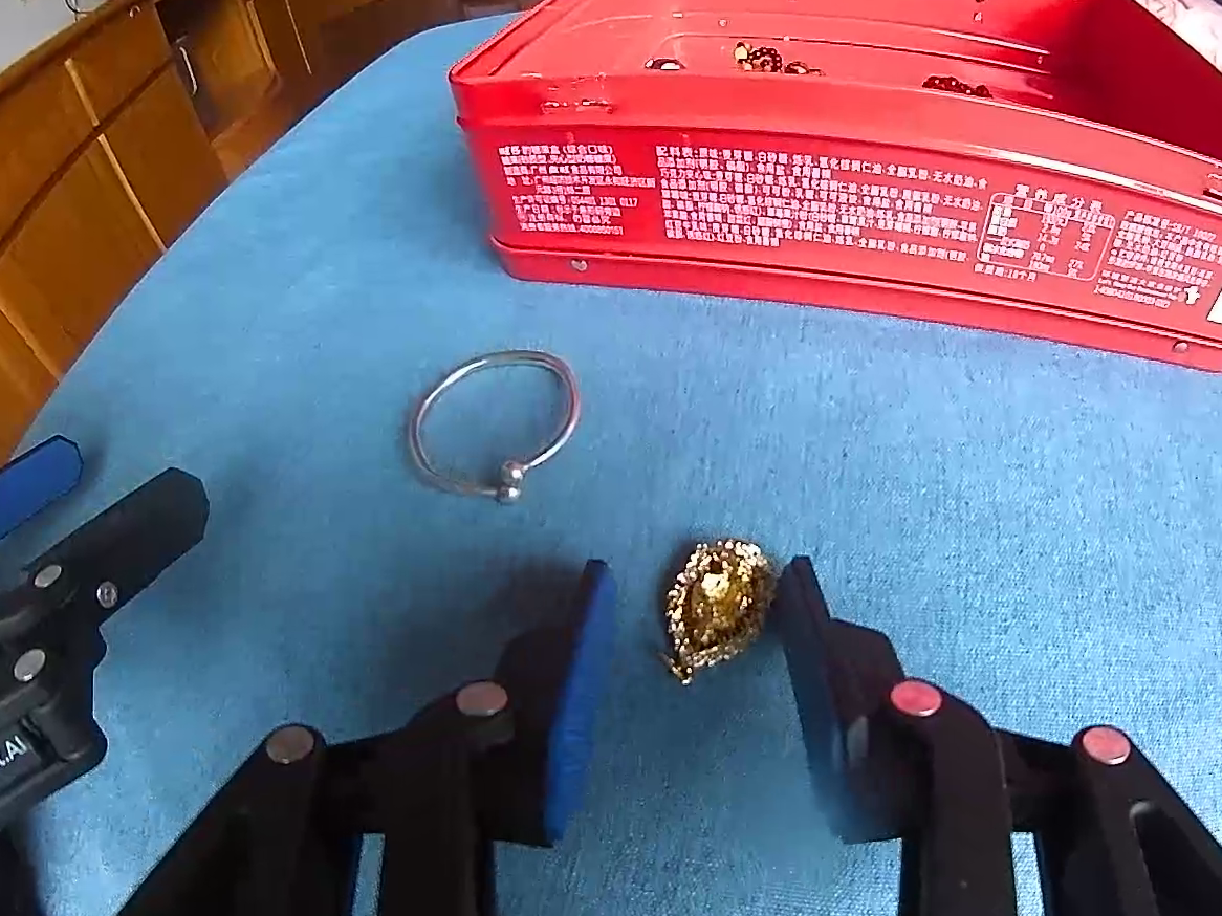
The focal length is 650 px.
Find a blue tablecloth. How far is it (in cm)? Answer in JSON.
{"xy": [1010, 471], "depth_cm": 13.8}
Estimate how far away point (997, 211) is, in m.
0.14
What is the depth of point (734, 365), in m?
0.16
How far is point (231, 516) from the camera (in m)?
0.14
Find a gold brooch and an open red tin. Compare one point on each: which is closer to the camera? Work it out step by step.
Gold brooch: pixel (718, 612), depth ≈ 12.0 cm
Open red tin: pixel (863, 209), depth ≈ 14.7 cm
Depths: 12.0 < 14.7
Answer: gold brooch
